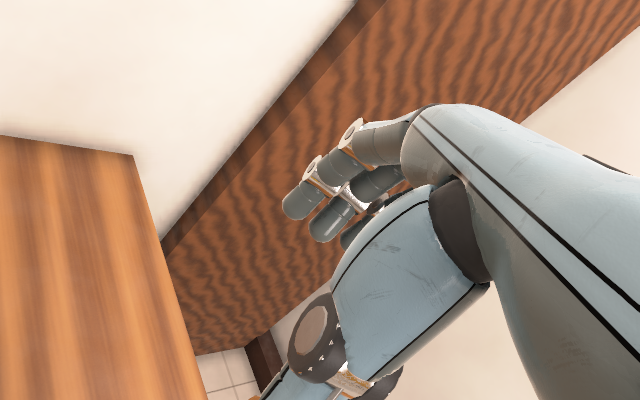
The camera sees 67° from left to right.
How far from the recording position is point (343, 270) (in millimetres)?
118

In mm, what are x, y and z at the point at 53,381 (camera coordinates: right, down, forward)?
(-250, 170, 450)

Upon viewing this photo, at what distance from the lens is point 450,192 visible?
10.8cm

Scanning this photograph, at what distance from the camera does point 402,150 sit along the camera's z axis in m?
0.14

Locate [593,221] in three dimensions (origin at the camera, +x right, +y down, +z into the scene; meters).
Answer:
(0.040, 0.003, 0.070)

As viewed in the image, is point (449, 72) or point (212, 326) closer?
point (449, 72)

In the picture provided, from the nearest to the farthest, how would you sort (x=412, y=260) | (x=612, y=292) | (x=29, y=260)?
(x=612, y=292), (x=412, y=260), (x=29, y=260)

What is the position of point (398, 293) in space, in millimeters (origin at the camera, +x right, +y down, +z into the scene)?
(18, 21, 107)

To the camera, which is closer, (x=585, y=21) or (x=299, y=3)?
(x=299, y=3)

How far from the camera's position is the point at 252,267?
110.6 centimetres

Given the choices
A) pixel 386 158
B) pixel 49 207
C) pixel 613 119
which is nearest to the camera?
pixel 386 158

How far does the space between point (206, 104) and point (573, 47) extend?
27.07 inches

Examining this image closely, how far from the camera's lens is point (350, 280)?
0.11 m

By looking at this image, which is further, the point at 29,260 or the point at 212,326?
the point at 212,326

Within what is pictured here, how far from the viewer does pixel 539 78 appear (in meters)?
0.94

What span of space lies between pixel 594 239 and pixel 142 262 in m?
0.59

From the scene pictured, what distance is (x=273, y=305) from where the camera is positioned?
1.39 metres

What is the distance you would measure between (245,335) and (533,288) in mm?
1524

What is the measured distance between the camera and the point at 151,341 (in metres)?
0.54

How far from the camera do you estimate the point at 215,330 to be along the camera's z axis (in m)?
1.35

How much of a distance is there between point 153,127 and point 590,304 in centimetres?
68.2

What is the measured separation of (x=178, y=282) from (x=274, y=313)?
0.50m

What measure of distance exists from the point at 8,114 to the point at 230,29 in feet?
0.92
